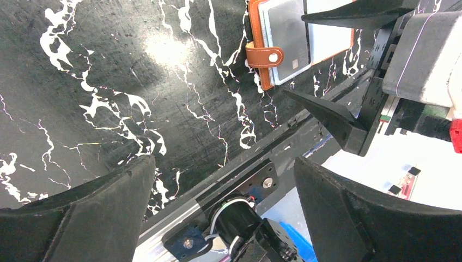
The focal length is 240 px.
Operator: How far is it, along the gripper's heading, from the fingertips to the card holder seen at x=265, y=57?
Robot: Estimated 135 mm.
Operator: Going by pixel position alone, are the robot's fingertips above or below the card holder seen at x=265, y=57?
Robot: The robot's fingertips appear below the card holder seen at x=265, y=57 in the camera image.
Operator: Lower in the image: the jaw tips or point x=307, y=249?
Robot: In the image, point x=307, y=249 appears lower than the jaw tips.
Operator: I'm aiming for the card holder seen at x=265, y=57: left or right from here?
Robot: Should be right.
